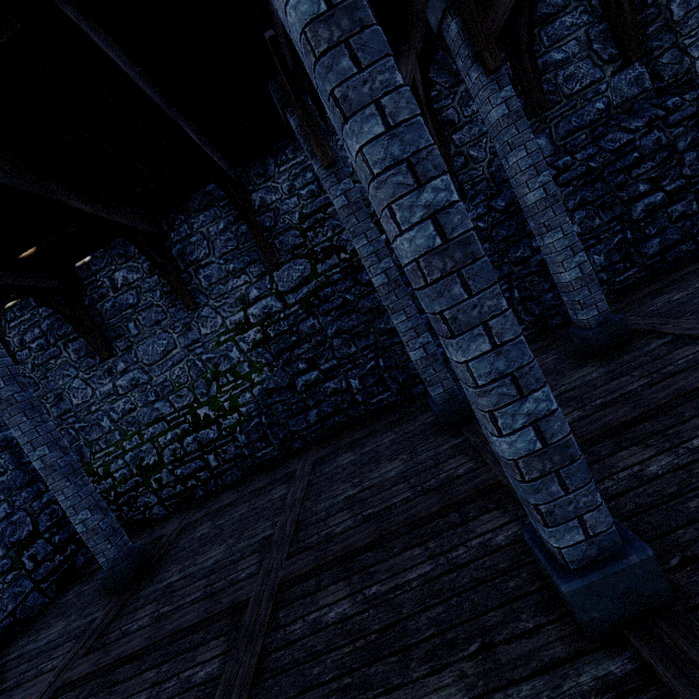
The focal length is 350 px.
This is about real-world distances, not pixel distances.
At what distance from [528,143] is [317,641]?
6171mm

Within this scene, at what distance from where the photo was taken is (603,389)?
4.23 meters

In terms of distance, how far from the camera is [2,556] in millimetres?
6645

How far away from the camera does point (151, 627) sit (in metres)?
4.27

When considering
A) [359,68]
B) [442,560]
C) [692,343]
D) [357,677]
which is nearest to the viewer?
[359,68]

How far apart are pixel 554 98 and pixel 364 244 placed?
5506 mm

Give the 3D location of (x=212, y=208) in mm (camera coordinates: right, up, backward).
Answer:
(-2926, 3019, -7461)

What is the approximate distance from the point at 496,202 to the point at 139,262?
25.0 feet

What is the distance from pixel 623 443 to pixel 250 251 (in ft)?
23.1

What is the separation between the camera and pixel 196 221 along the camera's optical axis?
750cm

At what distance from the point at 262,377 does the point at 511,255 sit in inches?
230

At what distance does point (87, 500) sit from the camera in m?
5.73

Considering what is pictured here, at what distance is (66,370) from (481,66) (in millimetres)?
9881

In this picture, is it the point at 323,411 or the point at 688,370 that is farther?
the point at 323,411

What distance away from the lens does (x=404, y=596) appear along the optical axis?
9.52ft

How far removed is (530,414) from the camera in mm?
1884

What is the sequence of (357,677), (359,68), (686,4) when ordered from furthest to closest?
(686,4) → (357,677) → (359,68)

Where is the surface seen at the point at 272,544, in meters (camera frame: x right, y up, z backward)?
(-1.03, -2.60, -4.66)

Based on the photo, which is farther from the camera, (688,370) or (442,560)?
(688,370)

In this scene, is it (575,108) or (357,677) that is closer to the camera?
(357,677)

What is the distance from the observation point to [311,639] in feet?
9.75

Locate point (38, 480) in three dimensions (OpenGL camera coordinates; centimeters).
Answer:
(-697, -293, -784)

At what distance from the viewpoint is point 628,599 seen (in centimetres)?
194
